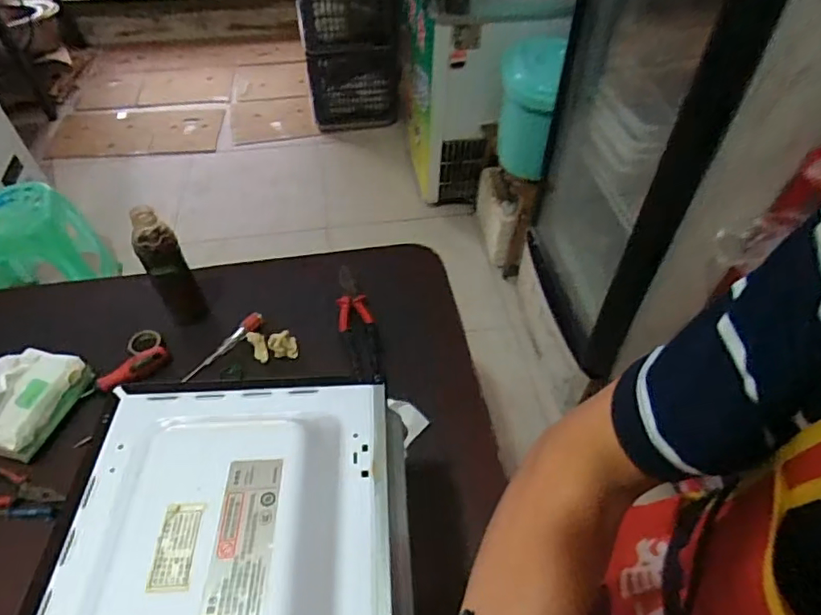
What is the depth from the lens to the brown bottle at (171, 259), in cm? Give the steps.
Opposite edges: (136, 207), (195, 323)
Physical span parallel to the image plane ≈ 19.7 cm
Span in the image = √((195 − 136)² + (323 − 207)²) = 130 px
Focal length ≈ 530 px
Depth = focal length × physical span / span in the image = 530 × 19.7 / 130 = 80.3 cm
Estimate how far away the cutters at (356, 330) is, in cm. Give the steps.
Opposite edges: (341, 266), (380, 381)
Physical span parallel to the image plane ≈ 19.9 cm
Span in the image = √((380 − 341)² + (381 − 266)²) = 121 px
Depth = focal length × physical span / span in the image = 530 × 19.9 / 121 = 87.2 cm
